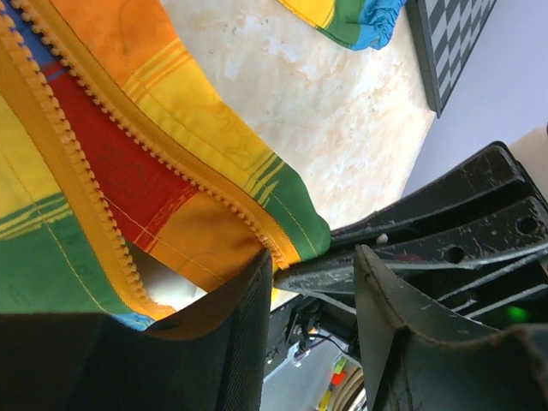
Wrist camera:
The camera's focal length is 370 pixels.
1. How far across, left or right, is the orange zipper strip at (66, 141) from the jaws in m? Positive means left.
0.068
